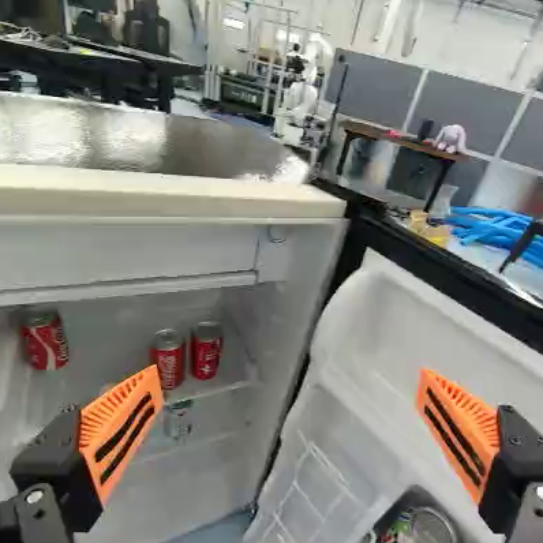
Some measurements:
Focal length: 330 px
[request] Determine the length of the lone red soda can located at (45, 341).
[reply] about 10.1 cm
[request] Which of the fridge door located at (427, 326) and the lone red soda can located at (45, 341) is at the front, depth-wise?
[reply] the fridge door
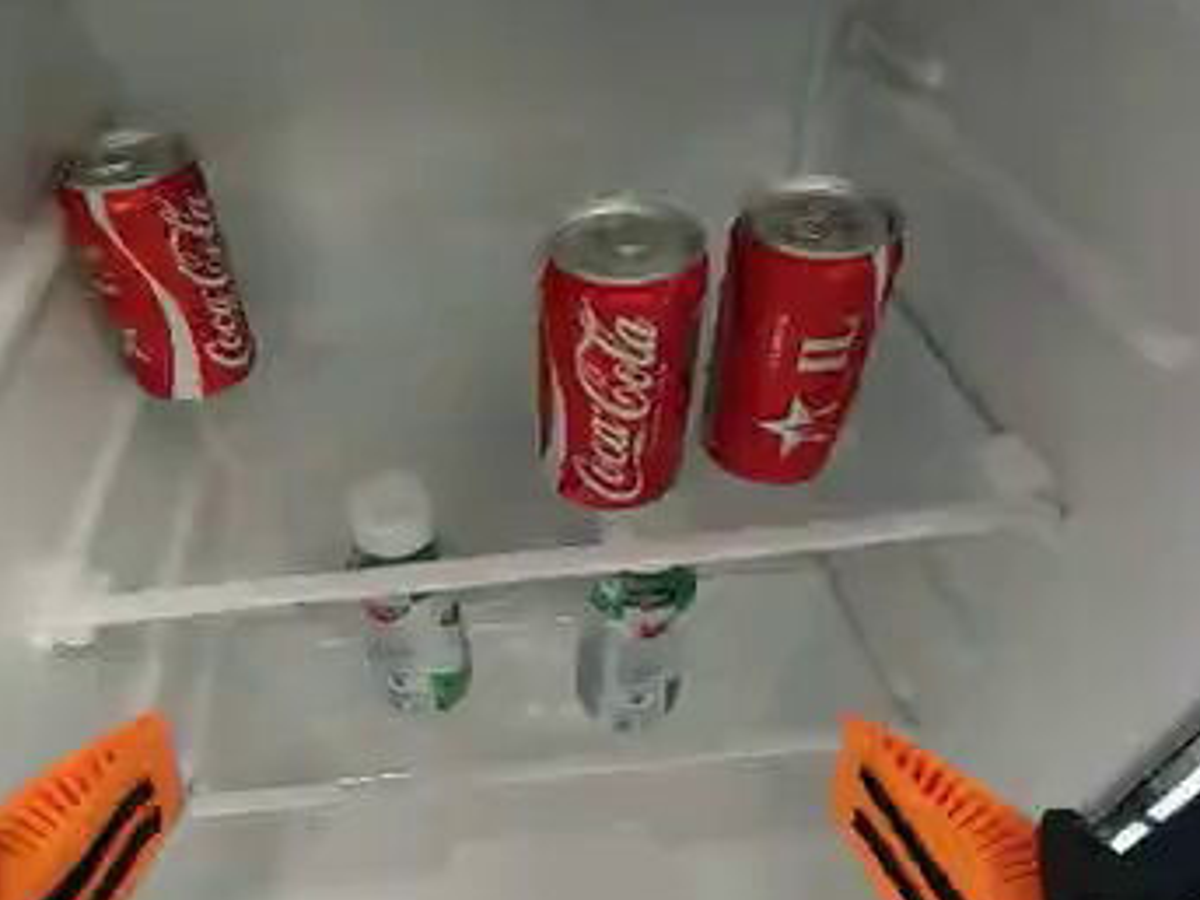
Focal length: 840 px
[request] Determine the length of the red cylindrical metal can located at (620, 362).
[reply] about 11.1 cm
